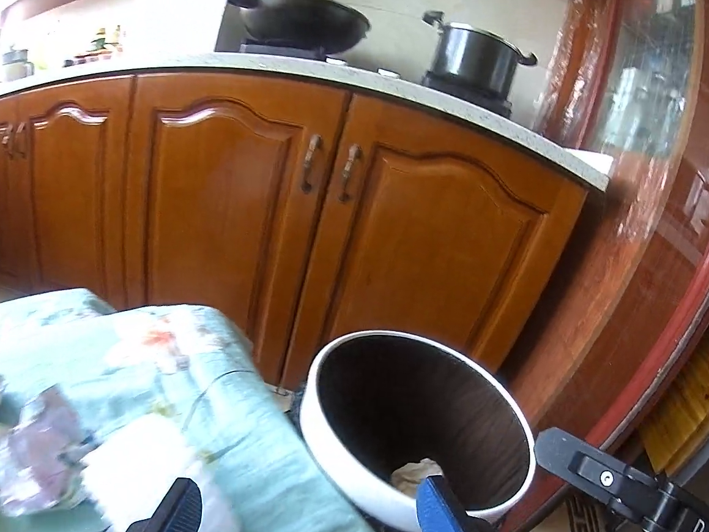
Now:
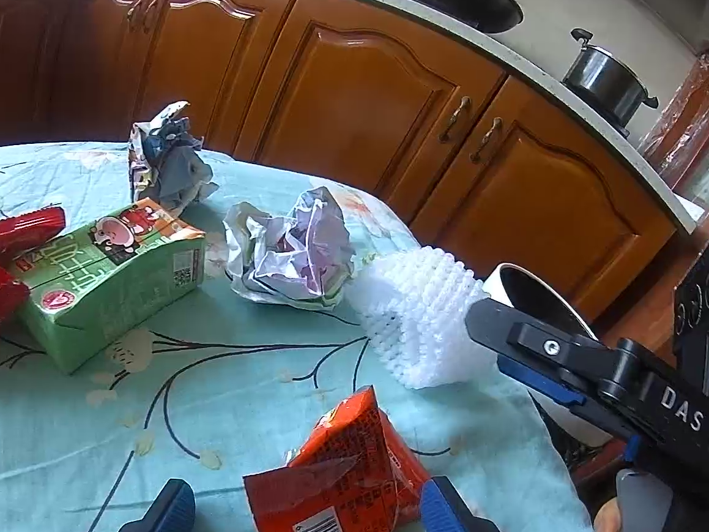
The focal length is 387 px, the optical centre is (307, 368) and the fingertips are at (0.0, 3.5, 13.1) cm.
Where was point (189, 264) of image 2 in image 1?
out of view
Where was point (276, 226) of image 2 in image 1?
[17, 443]
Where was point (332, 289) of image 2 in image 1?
[69, 490]
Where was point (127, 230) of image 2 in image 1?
out of view
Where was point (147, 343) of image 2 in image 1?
out of view
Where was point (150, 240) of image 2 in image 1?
out of view
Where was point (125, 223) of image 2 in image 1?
out of view
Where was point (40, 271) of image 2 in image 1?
out of view
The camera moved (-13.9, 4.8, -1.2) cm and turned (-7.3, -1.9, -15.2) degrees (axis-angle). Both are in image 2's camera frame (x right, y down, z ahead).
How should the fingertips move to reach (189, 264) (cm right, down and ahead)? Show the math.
Match in image 1: out of view, so can't triangulate
Depth by eye: about 16.6 cm
Right of the camera: about -5.3 cm
Down from the camera: about -4.8 cm
From the fingertips = (right, down, depth) - fingertips = (-5.3, -4.8, 16.6) - (0.0, 3.5, 13.1) = (-5.3, -8.3, 3.5) cm
Would the fingertips close on that exact spot? no
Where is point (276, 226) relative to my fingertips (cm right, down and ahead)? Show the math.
Match in image 1: (17, 443)
Lens distortion: too large to triangulate
Depth by eye: about 18.4 cm
Right of the camera: about -1.6 cm
Down from the camera: about -7.1 cm
From the fingertips = (right, down, depth) - fingertips = (-1.6, -7.1, 18.4) - (0.0, 3.5, 13.1) = (-1.6, -10.6, 5.3) cm
Would the fingertips close on that exact spot? no
